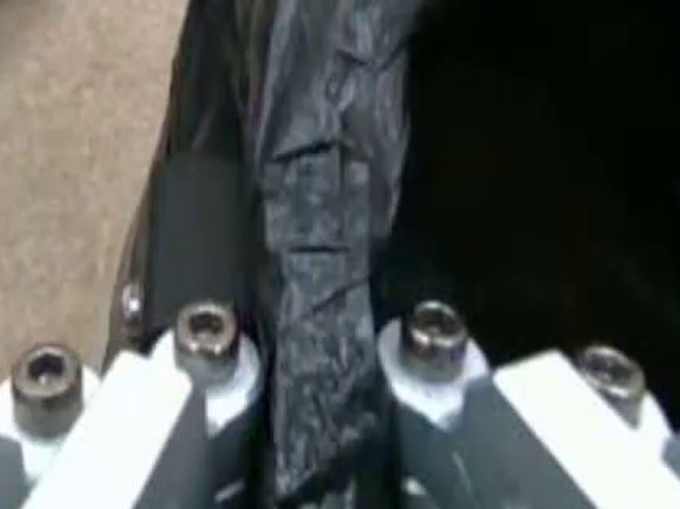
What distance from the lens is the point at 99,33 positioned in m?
0.52

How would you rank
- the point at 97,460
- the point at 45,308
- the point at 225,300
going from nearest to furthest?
the point at 97,460
the point at 225,300
the point at 45,308

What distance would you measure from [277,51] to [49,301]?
1.252ft

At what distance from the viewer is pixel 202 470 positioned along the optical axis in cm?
8.9

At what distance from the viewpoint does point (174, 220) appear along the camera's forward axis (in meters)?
0.10

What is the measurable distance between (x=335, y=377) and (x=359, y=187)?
18 mm

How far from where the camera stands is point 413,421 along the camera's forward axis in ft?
0.31

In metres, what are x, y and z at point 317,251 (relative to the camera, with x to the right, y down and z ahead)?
(-0.003, 0.000, 0.097)

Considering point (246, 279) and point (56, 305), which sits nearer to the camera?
point (246, 279)

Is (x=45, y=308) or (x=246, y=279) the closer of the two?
(x=246, y=279)

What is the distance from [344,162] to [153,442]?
3.7 cm

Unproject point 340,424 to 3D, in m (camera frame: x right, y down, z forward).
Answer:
(0.000, 0.014, 0.092)

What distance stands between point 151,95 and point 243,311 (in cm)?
44.2

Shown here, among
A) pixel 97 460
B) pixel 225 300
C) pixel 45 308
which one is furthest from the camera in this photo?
pixel 45 308

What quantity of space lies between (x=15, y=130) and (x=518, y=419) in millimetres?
461

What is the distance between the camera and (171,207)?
103 millimetres

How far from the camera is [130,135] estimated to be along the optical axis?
502 mm

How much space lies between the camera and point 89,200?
477 millimetres

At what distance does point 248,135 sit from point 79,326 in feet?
1.22

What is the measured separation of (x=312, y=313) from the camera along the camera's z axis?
94 millimetres

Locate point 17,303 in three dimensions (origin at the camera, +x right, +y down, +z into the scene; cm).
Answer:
(-18.6, 2.3, 44.2)

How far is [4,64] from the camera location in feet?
1.62

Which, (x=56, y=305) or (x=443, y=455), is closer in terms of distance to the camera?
(x=443, y=455)
